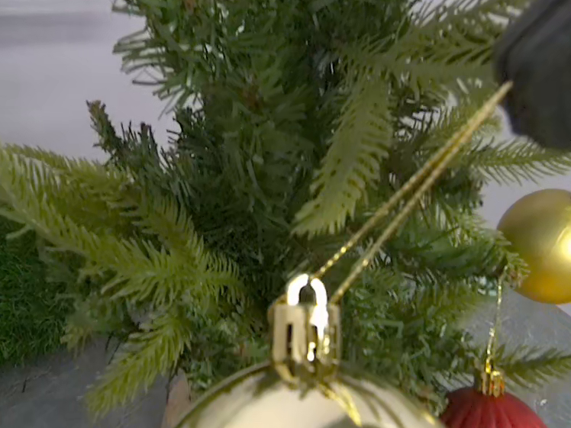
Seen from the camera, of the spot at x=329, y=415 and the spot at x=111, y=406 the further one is the spot at x=111, y=406.
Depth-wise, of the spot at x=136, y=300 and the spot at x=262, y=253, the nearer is the spot at x=136, y=300.
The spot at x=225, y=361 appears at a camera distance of 0.213 m.
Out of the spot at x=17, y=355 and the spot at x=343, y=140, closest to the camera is the spot at x=343, y=140.
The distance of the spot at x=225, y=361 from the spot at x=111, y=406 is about 0.047 m.
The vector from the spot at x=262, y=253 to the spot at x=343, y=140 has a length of 0.103 m.
